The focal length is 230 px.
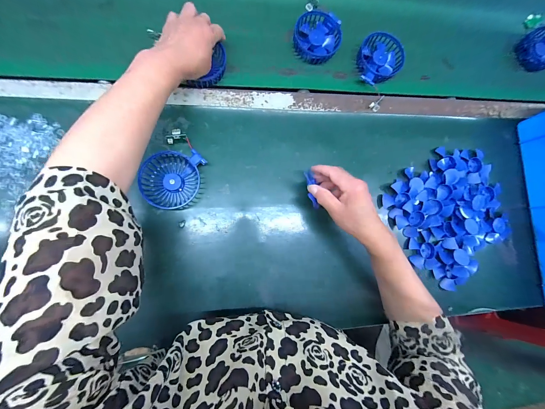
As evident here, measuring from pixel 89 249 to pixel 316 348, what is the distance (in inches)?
10.07

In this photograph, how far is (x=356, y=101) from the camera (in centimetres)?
45.0

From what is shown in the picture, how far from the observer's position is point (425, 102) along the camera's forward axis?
1.537 ft

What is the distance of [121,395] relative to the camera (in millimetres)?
173

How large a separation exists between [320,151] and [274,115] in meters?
0.107

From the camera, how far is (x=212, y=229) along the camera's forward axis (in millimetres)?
390

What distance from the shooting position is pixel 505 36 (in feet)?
1.722

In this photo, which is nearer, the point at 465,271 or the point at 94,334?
the point at 94,334

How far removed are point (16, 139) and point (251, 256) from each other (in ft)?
1.303

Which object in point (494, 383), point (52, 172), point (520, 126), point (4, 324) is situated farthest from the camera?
point (494, 383)

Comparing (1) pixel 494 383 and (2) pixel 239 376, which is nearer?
(2) pixel 239 376

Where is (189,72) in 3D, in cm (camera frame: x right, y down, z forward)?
(-12.1, -19.1, 33.3)

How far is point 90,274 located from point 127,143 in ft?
0.470

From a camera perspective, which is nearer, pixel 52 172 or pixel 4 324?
pixel 4 324

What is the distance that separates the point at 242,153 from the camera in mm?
406

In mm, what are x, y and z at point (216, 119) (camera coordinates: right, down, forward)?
(-99, -150, 404)

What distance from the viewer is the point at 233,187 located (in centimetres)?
40.1

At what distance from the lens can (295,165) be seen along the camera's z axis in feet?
1.383

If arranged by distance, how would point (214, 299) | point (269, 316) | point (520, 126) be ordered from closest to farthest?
point (269, 316), point (214, 299), point (520, 126)

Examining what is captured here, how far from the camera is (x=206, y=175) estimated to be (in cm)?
39.8

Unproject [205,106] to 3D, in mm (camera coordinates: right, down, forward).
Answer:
(-118, -172, 405)

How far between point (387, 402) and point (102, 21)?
28.19 inches

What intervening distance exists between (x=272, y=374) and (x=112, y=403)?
5.58 inches
